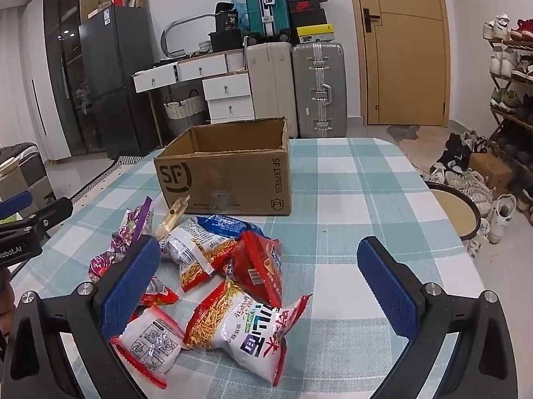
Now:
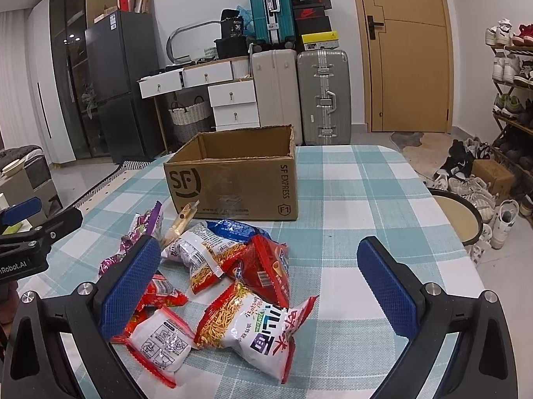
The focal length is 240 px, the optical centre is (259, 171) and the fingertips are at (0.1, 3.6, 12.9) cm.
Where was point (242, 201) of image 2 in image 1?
[234, 196]
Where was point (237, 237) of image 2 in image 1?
[228, 233]
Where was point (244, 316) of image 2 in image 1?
[233, 316]
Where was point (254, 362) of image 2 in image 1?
[245, 364]
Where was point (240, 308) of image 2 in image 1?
[230, 308]
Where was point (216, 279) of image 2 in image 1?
[206, 276]
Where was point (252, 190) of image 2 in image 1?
[244, 185]
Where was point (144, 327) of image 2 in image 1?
[134, 327]
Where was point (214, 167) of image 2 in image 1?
[205, 161]
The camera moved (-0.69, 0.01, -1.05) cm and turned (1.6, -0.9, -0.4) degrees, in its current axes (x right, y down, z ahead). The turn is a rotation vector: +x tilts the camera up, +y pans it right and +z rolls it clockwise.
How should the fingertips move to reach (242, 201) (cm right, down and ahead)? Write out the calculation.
Same point in image 1: (234, 196)
Lens distortion: small
Without the rotation = (234, 196) rotated by (-1.6, 0.9, 0.4) degrees = (238, 203)
Parallax in x = 238 - 242 = -4 px, too small to triangulate
Depth by eye ≈ 38.6 cm
Right of the camera = (x - centre x) * depth / focal length = (242 - 259) * 38.6 / 240 = -2.7 cm
Down from the camera = (y - centre y) * depth / focal length = (201 - 171) * 38.6 / 240 = 4.8 cm
From the fingertips = (right, down, depth) - fingertips = (-2.7, 4.8, 38.6) - (0.1, 3.6, 12.9) = (-2.8, 1.2, 25.7) cm
If I closed now, would that point be between the fingertips? no
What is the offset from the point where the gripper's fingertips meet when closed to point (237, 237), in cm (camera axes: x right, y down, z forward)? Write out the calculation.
Same point in image 1: (228, 233)
Lens distortion: small
Without the rotation = (228, 233) rotated by (-1.6, 0.9, 0.4) degrees = (231, 240)
Parallax in x = 231 - 237 = -6 px, too small to triangulate
Depth by eye ≈ 30.9 cm
Right of the camera ≈ -2.9 cm
Down from the camera ≈ 8.8 cm
From the fingertips = (right, down, depth) - fingertips = (-2.9, 8.8, 30.9) - (0.1, 3.6, 12.9) = (-3.0, 5.2, 18.0) cm
If I closed now, would that point be between the fingertips? no
